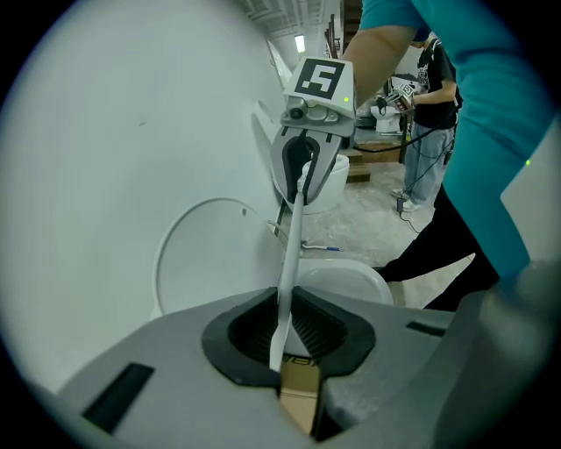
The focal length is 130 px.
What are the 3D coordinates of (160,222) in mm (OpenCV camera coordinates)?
(-351, -3, 306)

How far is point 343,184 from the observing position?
3.547ft

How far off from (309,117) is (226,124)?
64.1cm

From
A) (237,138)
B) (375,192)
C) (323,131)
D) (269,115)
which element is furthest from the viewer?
(375,192)

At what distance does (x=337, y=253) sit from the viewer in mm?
903

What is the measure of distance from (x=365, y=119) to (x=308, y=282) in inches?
105.69

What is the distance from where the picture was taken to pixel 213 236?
0.801ft

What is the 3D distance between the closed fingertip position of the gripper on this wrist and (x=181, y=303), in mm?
184

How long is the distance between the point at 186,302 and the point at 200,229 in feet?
0.419

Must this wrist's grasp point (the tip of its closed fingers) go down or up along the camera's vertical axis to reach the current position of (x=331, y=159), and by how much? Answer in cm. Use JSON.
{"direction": "up", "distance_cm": 13.5}

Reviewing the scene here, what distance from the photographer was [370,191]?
47.31 inches

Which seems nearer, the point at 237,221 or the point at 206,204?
the point at 206,204

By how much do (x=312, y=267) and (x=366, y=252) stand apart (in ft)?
1.867

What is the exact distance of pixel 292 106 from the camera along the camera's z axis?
0.133 m

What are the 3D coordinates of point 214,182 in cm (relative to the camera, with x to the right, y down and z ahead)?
(-28.4, -17.1, 51.1)

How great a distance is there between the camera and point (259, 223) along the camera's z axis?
37.8cm

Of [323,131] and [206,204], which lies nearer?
[323,131]

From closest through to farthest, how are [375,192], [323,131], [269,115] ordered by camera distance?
[323,131] < [269,115] < [375,192]

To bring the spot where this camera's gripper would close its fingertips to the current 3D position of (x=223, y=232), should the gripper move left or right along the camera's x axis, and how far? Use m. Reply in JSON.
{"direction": "left", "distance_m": 0.131}

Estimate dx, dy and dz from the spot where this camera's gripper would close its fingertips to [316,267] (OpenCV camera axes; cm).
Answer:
(13.7, 13.1, 42.2)

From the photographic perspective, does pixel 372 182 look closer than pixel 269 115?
No

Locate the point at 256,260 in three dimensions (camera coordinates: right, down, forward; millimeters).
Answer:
(-69, 103, 350)

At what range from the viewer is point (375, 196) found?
44.85 inches

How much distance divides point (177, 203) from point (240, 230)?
252 millimetres

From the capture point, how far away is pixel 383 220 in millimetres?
951

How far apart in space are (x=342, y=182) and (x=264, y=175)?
0.666 metres

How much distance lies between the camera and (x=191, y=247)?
0.647 ft
